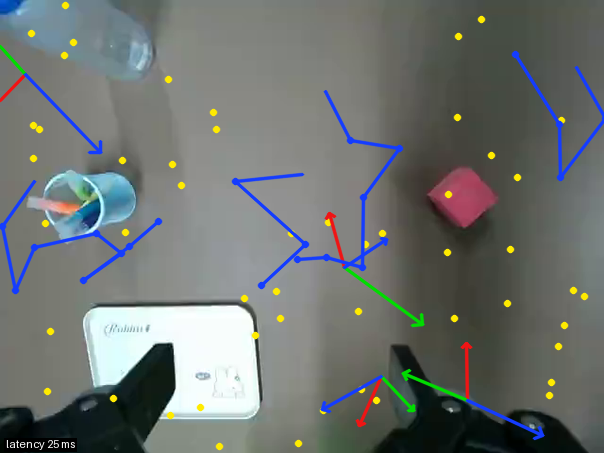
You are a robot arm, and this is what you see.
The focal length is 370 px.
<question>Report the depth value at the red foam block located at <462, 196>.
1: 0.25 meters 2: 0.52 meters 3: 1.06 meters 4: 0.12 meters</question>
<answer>2</answer>
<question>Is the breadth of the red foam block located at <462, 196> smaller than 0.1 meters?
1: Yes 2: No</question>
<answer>1</answer>
